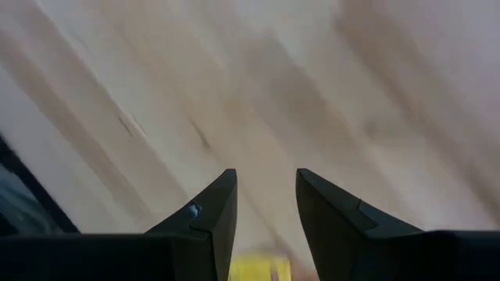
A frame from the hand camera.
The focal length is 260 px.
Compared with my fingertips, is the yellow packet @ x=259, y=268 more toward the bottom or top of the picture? Bottom.
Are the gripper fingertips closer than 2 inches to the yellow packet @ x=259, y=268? No.
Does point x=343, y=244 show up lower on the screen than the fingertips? Yes.
